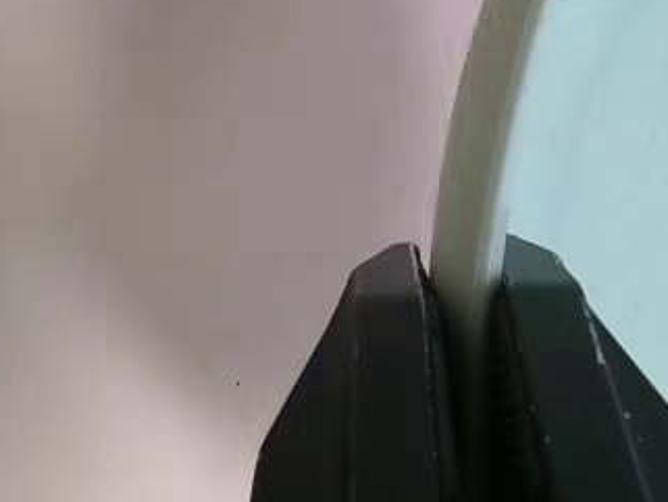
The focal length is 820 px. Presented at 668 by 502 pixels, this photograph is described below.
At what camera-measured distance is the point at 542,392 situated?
0.223 ft

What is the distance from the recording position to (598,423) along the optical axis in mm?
66

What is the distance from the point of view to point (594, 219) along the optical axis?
124mm

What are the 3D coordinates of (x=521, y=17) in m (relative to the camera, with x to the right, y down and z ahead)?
(0.018, -0.023, 0.078)

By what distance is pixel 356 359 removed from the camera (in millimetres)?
71

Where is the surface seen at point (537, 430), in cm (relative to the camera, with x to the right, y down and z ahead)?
(1.6, 1.4, 6.5)

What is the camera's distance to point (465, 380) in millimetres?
77

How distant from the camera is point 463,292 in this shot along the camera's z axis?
78mm

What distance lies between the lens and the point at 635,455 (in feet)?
0.21

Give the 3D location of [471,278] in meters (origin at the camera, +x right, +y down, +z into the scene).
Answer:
(0.013, 0.003, 0.078)

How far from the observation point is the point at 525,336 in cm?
7.2

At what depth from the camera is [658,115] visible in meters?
0.13

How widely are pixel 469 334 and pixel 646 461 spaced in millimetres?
19
